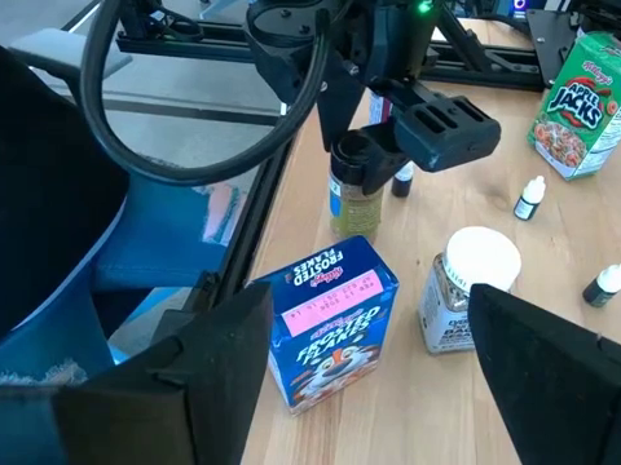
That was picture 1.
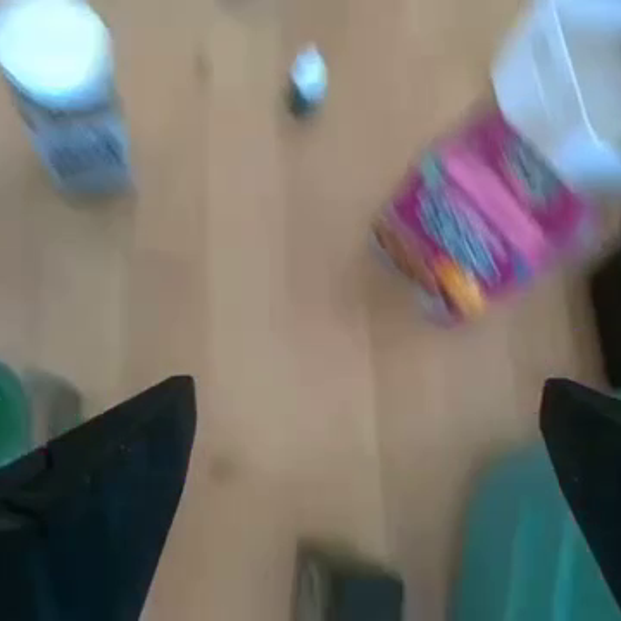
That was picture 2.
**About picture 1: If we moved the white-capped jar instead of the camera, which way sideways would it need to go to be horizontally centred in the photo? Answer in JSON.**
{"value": "left"}

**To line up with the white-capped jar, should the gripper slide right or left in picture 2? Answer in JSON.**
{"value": "left"}

